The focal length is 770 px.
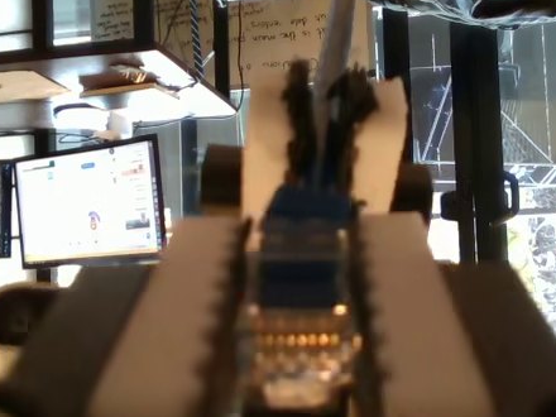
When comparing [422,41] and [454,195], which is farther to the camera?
[422,41]

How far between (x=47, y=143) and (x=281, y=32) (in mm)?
810

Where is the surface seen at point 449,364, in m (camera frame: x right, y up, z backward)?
(0.017, -0.016, -0.076)

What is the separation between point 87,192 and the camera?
2.192 meters

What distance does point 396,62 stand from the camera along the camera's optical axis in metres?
2.445

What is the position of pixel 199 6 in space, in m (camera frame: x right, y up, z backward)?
(-0.216, 0.554, -2.158)

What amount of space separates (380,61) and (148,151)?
84.1cm

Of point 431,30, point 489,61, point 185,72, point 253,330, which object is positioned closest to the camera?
point 253,330

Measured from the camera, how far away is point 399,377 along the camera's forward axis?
0.074 metres

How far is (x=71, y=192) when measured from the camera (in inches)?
87.24

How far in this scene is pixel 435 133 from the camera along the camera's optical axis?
3.144m

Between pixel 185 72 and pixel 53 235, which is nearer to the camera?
pixel 185 72

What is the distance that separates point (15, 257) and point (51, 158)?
1.080 feet

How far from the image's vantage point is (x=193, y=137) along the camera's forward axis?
2709 millimetres

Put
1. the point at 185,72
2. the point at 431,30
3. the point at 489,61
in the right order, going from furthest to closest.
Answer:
the point at 431,30
the point at 489,61
the point at 185,72

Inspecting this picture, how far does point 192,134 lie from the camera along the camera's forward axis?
2.709 m

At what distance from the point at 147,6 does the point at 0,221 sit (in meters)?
0.918

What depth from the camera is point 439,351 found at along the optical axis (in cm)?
7.8

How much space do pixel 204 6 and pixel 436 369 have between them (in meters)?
2.208

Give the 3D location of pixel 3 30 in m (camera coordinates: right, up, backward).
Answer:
(-0.887, 0.572, -2.569)

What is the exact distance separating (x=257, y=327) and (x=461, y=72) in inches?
94.05

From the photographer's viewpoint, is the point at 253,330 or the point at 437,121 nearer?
the point at 253,330

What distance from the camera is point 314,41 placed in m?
2.408
